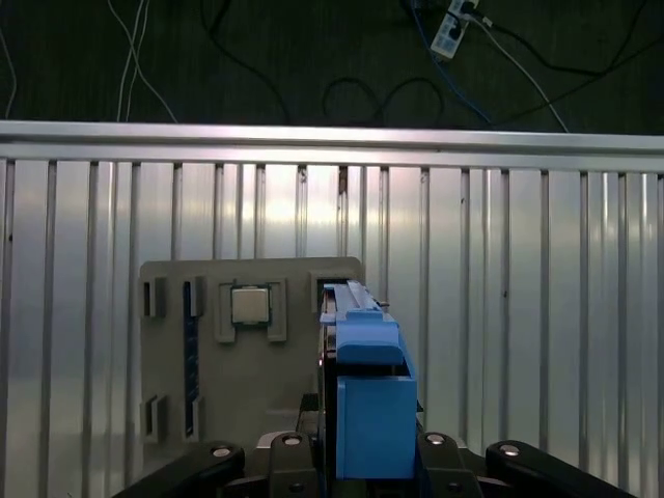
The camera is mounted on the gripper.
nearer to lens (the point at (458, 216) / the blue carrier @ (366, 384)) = blue carrier @ (366, 384)
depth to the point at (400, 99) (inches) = 49.6
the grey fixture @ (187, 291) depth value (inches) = 14.4
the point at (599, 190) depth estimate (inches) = 16.0
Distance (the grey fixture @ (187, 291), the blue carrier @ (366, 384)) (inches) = 11.5
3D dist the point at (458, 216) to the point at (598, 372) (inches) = 8.2
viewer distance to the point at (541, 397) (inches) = 15.9
